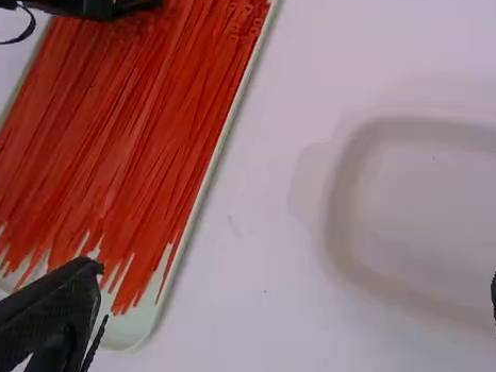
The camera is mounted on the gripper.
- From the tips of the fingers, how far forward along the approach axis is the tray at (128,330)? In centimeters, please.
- Approx. 16.7 centimeters.
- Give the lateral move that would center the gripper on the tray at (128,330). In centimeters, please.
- 14.3 centimeters left to line up with the tray at (128,330).
